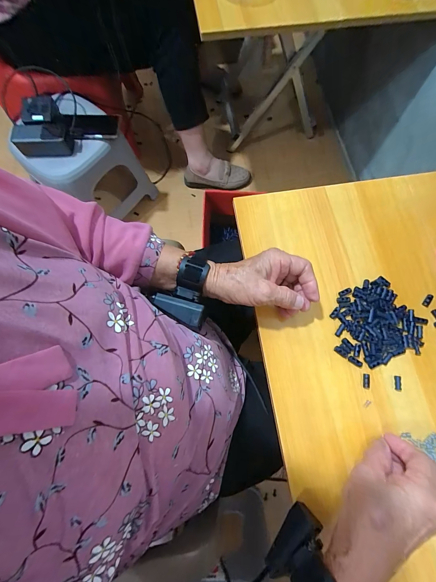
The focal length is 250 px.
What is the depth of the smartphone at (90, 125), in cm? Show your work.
Opposite edges: (63, 122), (118, 122)
True size across the view ~ 15.0 cm
Size in the image = 118 - 63 = 55 px
Depth = focal length * true size / size in the image = 250 * 15.0 / 55 = 68.2 cm
